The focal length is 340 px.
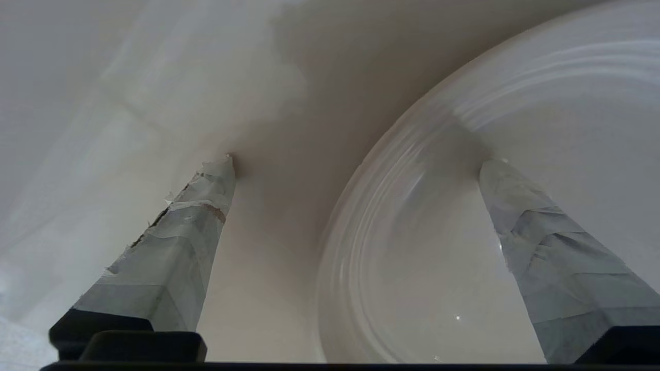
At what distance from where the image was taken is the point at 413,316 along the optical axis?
6.28 inches

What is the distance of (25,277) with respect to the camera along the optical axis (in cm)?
14.2

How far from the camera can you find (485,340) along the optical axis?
0.545 feet

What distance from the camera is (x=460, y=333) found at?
0.544ft
